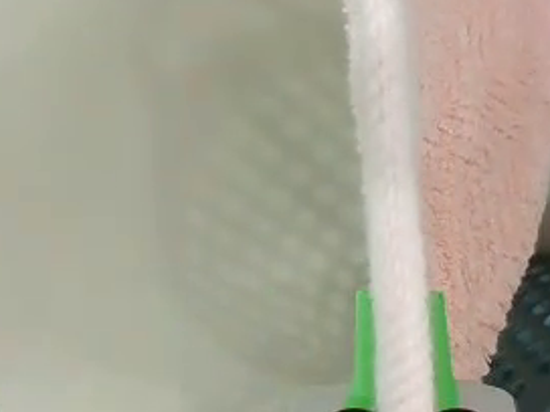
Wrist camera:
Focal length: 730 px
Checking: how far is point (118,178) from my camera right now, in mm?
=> 504 mm.
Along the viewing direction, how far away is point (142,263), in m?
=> 0.523 m.
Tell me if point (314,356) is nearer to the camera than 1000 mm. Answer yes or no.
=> Yes.
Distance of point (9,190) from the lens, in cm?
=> 50.2 cm.
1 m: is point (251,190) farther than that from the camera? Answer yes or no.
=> No.
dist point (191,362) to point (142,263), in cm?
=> 8.7 cm.
